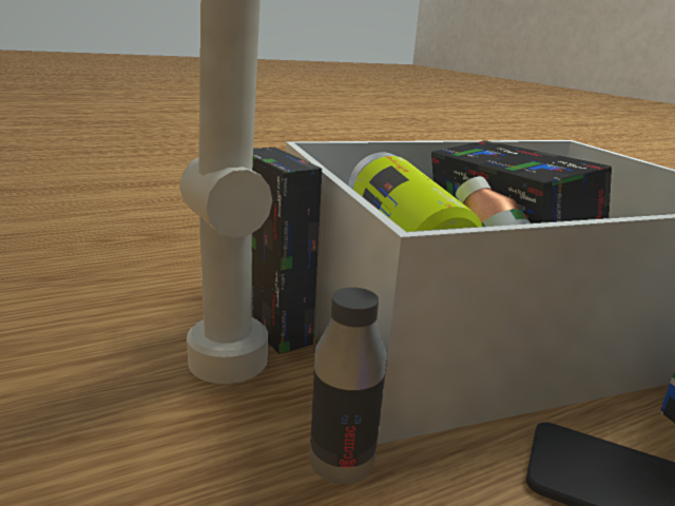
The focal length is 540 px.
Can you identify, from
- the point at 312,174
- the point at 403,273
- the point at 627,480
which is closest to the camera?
the point at 403,273

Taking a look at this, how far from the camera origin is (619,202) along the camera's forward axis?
659mm

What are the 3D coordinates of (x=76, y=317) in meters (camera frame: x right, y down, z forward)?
(-0.269, 0.067, 0.554)

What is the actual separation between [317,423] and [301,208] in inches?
7.34

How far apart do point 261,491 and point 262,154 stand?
28.6 centimetres

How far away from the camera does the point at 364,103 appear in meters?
2.305

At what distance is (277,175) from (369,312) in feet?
0.565

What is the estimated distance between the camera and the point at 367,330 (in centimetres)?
34.0

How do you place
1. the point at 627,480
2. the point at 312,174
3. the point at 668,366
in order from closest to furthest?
the point at 627,480 → the point at 312,174 → the point at 668,366

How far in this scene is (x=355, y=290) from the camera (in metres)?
0.354

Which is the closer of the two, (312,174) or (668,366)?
(312,174)

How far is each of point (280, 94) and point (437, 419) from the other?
2.207 metres

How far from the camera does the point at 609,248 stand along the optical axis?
1.353 ft

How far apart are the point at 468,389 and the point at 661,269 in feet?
0.622

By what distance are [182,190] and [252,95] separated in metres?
0.097

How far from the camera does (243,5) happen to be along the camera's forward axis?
0.368 meters

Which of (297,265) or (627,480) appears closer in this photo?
(627,480)

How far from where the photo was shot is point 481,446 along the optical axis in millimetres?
416

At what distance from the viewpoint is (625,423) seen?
0.452 m

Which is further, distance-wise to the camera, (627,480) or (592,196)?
(592,196)

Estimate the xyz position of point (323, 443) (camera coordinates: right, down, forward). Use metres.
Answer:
(-0.010, 0.129, 0.366)

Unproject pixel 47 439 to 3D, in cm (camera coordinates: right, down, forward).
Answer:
(-21.3, 13.7, 39.5)

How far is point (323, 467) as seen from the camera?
37.3 centimetres
